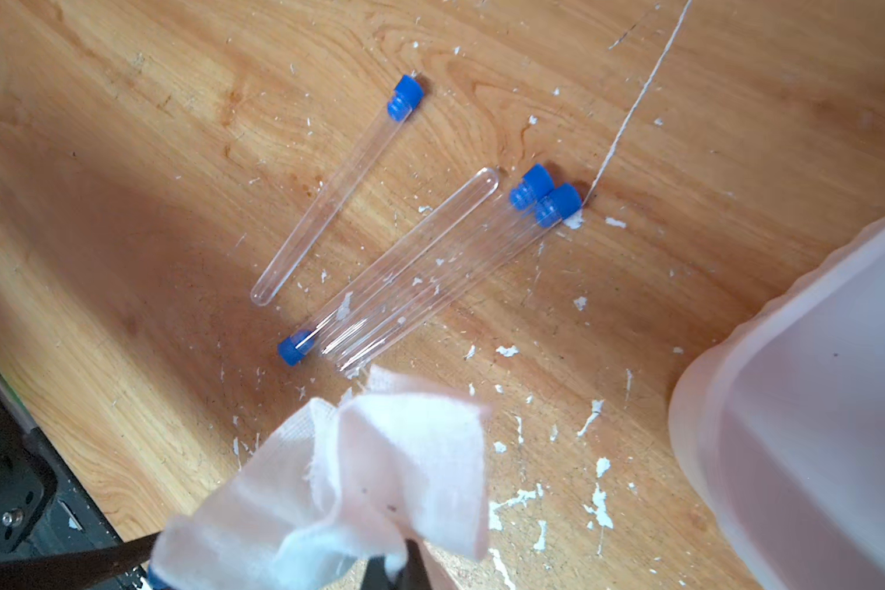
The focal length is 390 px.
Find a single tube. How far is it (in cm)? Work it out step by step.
Pixel: (334, 195)
Edges: (256, 304), (418, 81)
Size in pixels = sqrt((418 - 256)^2 + (304 - 81)^2) = 276 px
Real size ≈ 16.3 cm
Distance = focal length * real size / size in pixels = 390 * 16.3 / 276 = 23.0 cm
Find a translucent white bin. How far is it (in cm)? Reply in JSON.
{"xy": [817, 424], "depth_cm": 17.7}
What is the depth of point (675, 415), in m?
0.19
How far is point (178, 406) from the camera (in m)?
0.28
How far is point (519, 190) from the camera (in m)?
0.21
